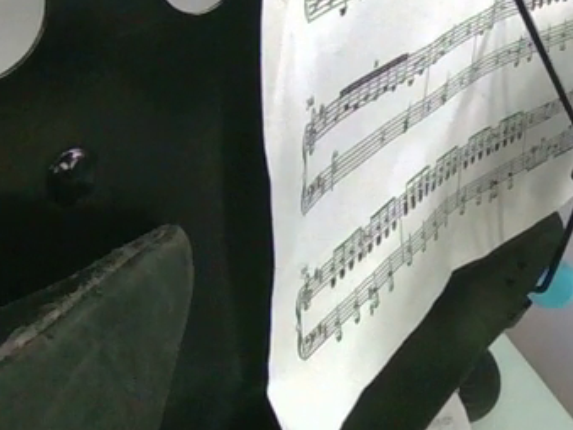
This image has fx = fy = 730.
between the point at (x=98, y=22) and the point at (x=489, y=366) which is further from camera the point at (x=489, y=366)
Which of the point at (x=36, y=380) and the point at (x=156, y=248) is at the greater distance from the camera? the point at (x=156, y=248)
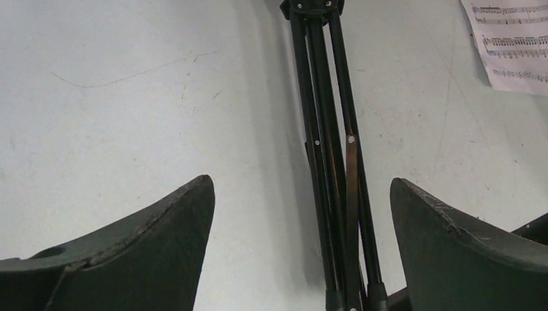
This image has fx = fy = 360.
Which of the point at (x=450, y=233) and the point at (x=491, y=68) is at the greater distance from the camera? the point at (x=491, y=68)
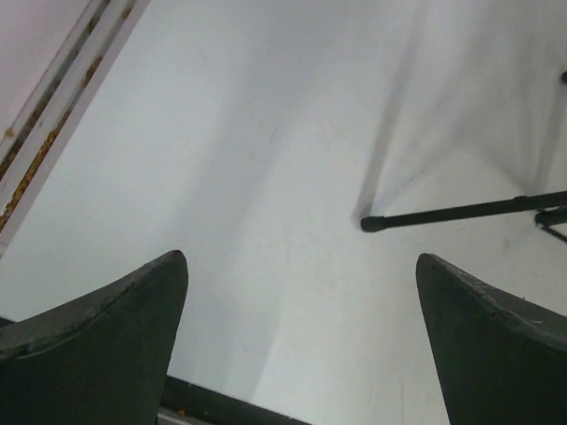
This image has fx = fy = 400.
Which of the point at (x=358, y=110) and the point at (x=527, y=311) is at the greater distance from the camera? the point at (x=358, y=110)
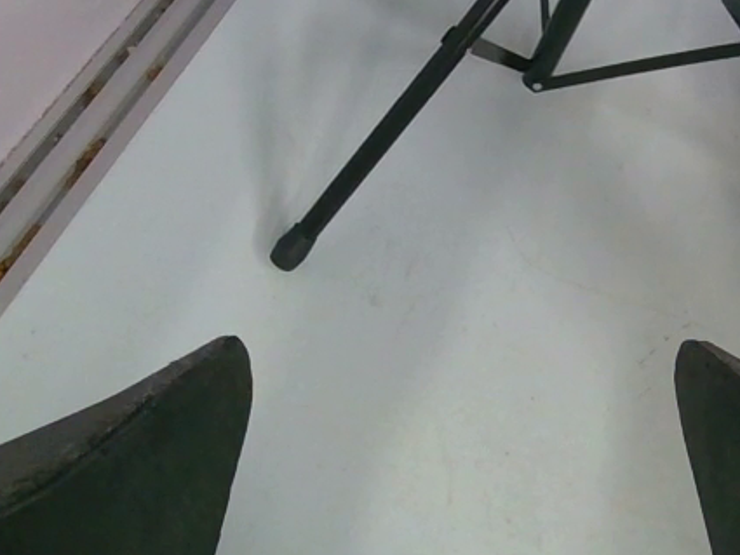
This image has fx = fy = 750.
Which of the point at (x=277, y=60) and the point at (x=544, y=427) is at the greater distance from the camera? the point at (x=277, y=60)
